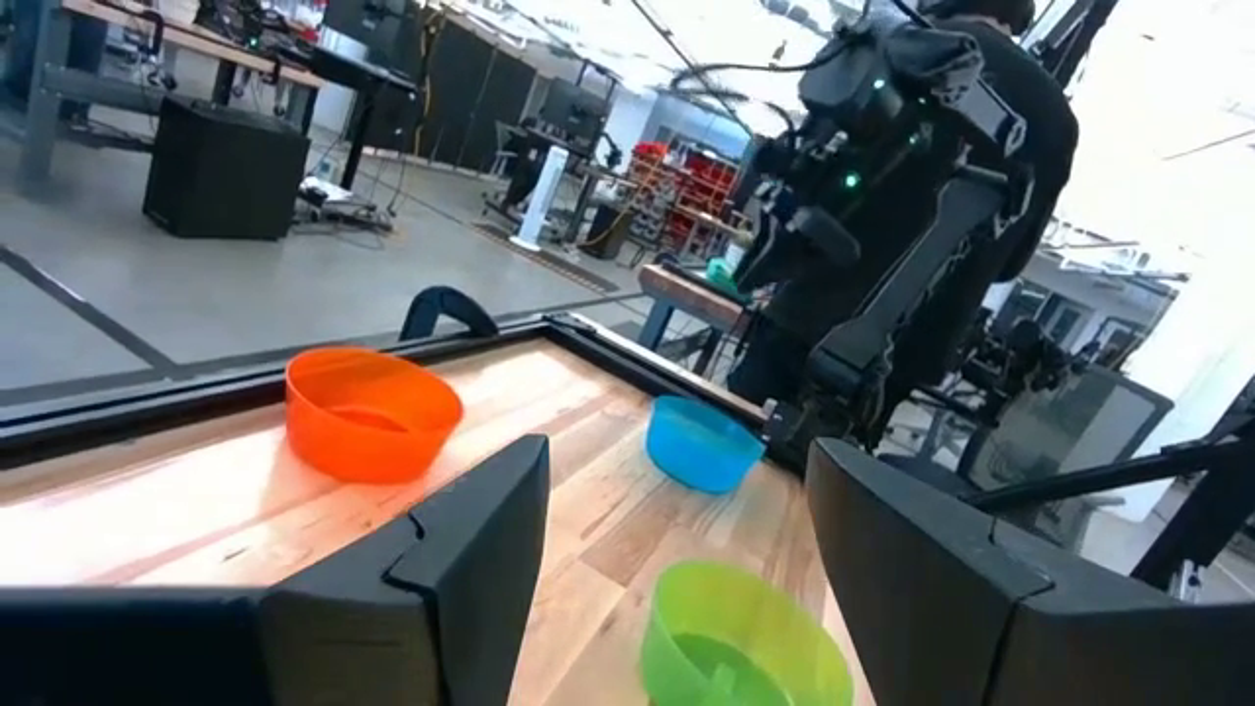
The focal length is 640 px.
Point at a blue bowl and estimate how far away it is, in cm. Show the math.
Position in the image: (702, 450)
Edge pixels: (652, 416), (742, 475)
Apparent size = sqrt((742 - 652)**2 + (475 - 416)**2) = 108 px
True size ~ 10.5 cm
Distance = focal length * true size / apparent size = 640 * 10.5 / 108 = 62.2 cm
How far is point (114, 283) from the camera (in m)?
2.40
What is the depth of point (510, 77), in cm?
531.3
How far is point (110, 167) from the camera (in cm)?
349.4
